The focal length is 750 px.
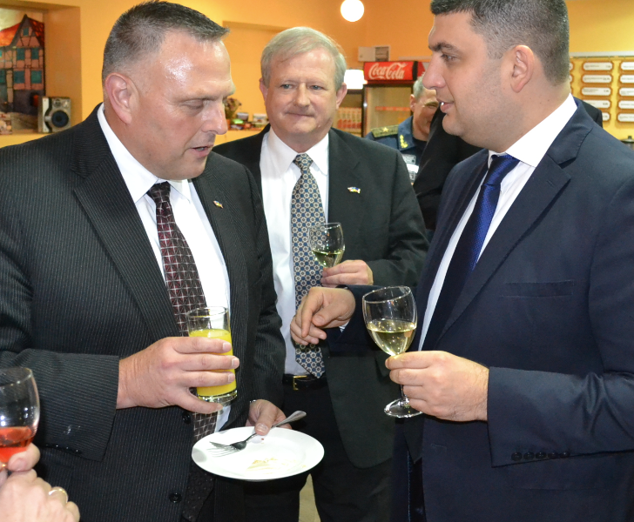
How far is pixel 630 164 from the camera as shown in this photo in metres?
1.58

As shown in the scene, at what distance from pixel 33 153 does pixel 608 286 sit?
136 centimetres

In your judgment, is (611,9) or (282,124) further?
(611,9)

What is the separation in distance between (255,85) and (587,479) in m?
12.0

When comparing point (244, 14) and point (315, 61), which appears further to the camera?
point (244, 14)

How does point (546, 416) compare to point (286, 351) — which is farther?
point (286, 351)

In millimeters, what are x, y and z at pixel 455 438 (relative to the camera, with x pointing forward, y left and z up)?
(1745, -321, -414)

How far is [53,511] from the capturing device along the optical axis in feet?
3.86

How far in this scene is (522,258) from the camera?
1.63m

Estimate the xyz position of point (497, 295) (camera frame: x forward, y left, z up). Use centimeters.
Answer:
(164, -39, -8)

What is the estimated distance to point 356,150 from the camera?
9.67 feet

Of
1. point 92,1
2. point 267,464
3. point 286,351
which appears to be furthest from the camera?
point 92,1

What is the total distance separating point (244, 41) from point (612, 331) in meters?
12.0

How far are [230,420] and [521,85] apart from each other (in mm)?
1163

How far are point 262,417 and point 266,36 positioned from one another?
465 inches

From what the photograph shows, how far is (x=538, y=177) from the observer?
1.67 meters

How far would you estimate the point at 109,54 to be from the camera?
1986 mm

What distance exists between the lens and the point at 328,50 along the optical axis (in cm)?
285

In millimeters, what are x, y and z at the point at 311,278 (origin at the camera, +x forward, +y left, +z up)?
(2725, 20, -64)

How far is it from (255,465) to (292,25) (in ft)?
37.0

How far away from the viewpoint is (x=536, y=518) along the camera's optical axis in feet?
5.42

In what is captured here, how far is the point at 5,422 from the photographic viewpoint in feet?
4.34

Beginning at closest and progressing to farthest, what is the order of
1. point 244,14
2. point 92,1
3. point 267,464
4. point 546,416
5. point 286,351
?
1. point 546,416
2. point 267,464
3. point 286,351
4. point 92,1
5. point 244,14
